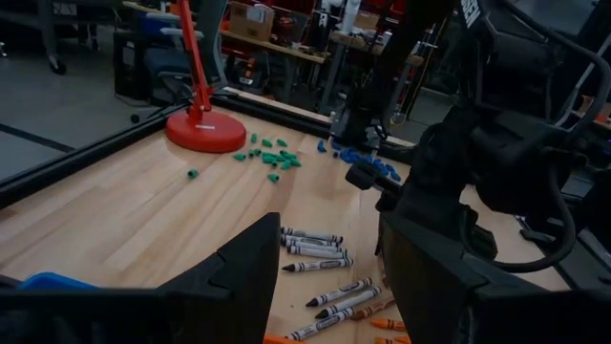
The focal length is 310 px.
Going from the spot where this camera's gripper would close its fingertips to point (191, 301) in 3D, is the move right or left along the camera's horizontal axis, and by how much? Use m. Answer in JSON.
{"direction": "left", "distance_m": 0.025}

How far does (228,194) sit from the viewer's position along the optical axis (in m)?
0.456

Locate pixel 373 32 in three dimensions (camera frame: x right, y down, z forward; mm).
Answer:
(573, -1234, 2660)

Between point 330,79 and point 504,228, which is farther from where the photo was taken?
point 330,79

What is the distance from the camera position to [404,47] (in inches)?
21.97

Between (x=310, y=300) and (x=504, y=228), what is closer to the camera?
(x=310, y=300)

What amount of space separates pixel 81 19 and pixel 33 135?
1.929 m

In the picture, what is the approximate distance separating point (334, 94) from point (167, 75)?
4.430 ft

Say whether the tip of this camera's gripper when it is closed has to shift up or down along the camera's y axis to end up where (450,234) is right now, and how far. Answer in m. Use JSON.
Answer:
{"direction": "down", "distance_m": 0.036}

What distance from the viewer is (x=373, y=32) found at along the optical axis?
2641 mm

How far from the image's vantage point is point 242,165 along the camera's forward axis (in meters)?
0.541

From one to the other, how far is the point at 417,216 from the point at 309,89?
3.101 meters

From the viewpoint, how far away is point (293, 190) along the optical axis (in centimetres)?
50.9

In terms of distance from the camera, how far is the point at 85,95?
260.9cm

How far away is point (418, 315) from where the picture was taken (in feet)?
0.262

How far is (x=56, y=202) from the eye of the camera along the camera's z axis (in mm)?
354

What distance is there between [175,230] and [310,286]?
171 mm

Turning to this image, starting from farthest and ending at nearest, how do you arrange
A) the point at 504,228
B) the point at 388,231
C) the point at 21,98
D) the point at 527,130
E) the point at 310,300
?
the point at 21,98
the point at 504,228
the point at 310,300
the point at 527,130
the point at 388,231

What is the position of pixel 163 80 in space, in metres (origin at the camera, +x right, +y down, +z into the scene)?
(-0.971, -0.635, 2.078)

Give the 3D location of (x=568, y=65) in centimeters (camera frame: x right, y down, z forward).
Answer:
(50.1, -21.0, 58.7)

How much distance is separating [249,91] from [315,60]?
63.2 cm

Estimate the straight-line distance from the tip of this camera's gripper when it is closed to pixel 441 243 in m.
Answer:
0.039

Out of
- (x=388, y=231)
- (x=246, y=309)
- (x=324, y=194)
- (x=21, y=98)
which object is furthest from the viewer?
(x=21, y=98)

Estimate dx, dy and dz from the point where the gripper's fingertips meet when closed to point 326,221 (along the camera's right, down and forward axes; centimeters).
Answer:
(1.9, 5.0, 34.9)

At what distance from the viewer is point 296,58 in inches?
109.83

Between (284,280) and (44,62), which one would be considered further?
(44,62)
